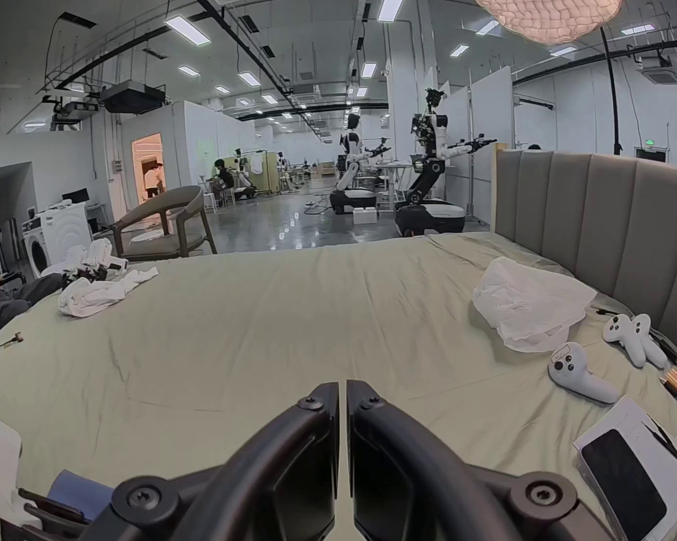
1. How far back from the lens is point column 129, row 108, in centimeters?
About 495 centimeters from the camera.
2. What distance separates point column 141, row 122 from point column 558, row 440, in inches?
About 348 inches apart.
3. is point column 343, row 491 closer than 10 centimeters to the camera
No
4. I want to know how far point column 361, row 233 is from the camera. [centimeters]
About 315 centimeters.
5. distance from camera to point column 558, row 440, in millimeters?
Around 229 millimeters.
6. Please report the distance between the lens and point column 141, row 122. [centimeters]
Somewhere near 557 centimeters.
